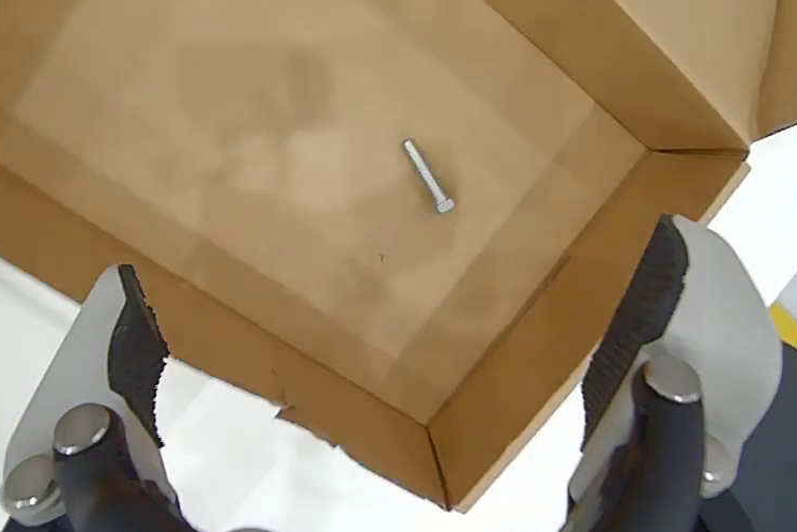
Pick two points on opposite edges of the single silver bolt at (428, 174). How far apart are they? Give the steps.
Real span ≈ 4.1 cm
Edges: (409, 138), (448, 211)
Apparent span = sqrt((448 - 409)^2 + (211 - 138)^2) = 83 px
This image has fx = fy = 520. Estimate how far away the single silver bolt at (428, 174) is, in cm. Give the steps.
Depth = focal length * real span / apparent span = 520 * 4.1 / 83 = 25.7 cm
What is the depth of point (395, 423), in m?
0.279
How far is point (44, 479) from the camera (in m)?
0.078
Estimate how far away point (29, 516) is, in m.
0.076
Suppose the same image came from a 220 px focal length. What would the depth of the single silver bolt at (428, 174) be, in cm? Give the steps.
Depth = focal length * real span / apparent span = 220 * 4.1 / 83 = 10.9 cm
